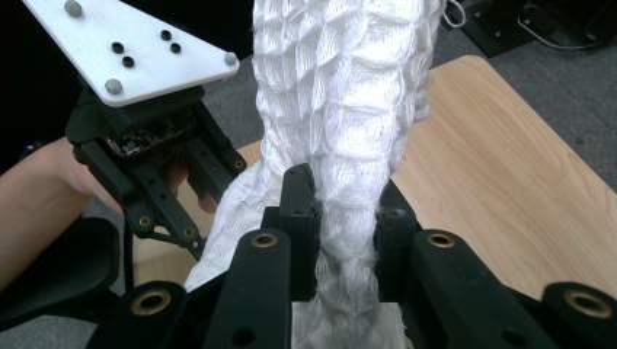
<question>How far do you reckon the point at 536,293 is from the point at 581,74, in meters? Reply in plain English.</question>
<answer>Looks like 1.250 m.</answer>
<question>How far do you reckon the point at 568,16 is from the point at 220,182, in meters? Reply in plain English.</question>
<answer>Looks like 1.617 m.</answer>
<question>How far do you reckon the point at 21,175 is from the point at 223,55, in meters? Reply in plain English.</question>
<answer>Looks like 0.214 m.</answer>
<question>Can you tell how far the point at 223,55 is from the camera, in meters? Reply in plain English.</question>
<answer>0.141 m from the camera.</answer>
